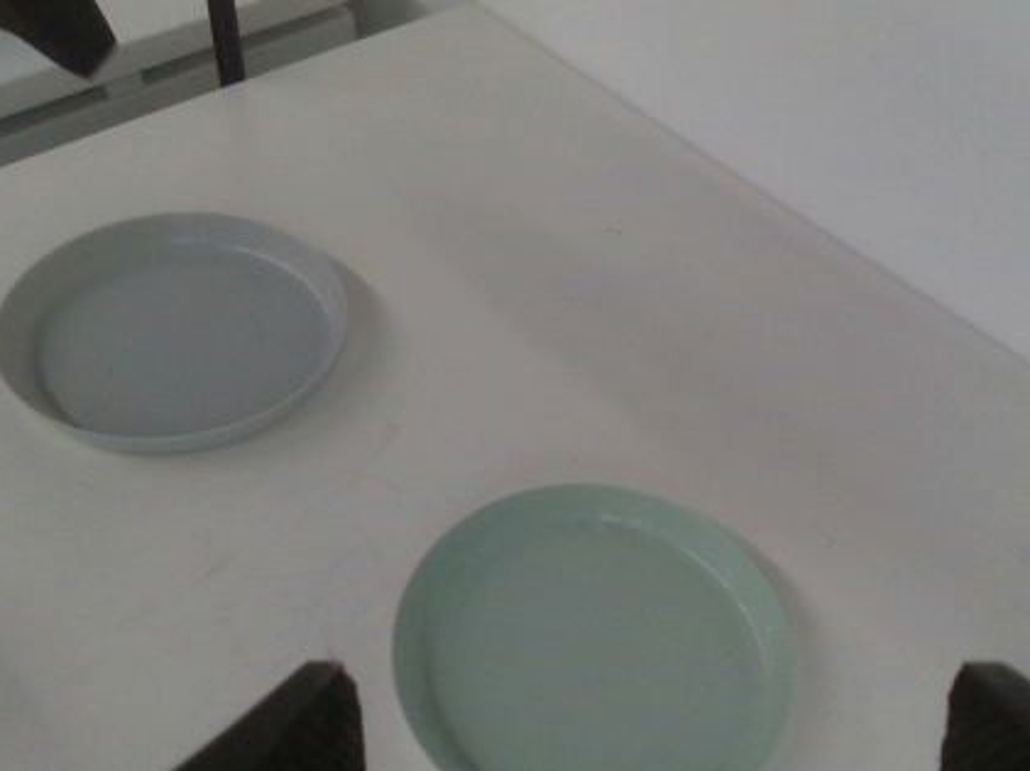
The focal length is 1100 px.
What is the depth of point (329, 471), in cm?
58.8
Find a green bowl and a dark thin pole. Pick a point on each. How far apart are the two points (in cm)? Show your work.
Green bowl: at (593, 644), depth ≈ 53.0 cm
Dark thin pole: at (236, 52), depth ≈ 78.9 cm
Offset in the image plane ≈ 45.1 cm
Depth offset = 78.9 - 53.0 = 25.9 cm
Distance = √(offset in the image plane² + depth offset²) = √(45.1² + 25.9²) = 52.0 cm
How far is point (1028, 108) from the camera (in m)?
0.61
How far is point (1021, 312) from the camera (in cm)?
68.1
